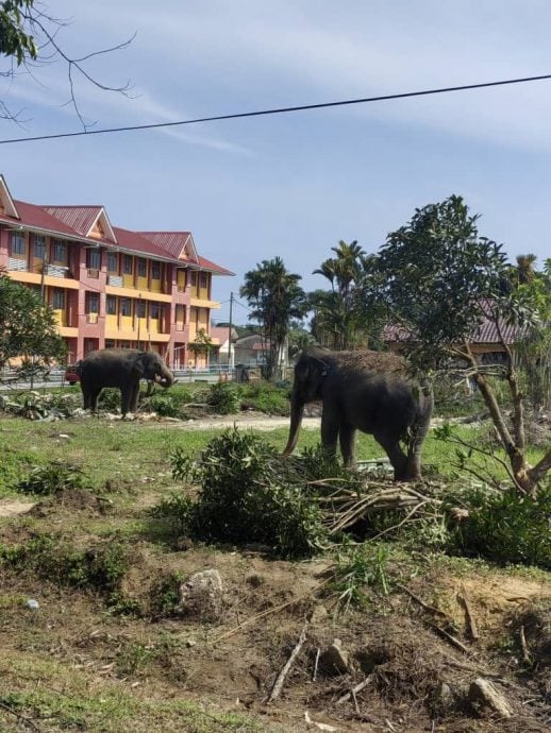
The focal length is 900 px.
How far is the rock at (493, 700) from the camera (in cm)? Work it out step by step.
Endpoints: (469, 685), (513, 711)
Actual size ≈ 32.8 cm
Size in pixels = √((513 - 469)² + (711 - 685)²) = 51 px
Distance = focal length × actual size / size in pixels = 900 × 32.8 / 51 = 578.8 cm
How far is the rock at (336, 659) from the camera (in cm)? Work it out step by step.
Endpoints: (335, 639), (335, 674)
Actual size ≈ 25.9 cm
Size in pixels = 674 - 639 = 35 px
Distance = focal length × actual size / size in pixels = 900 × 25.9 / 35 = 666.0 cm
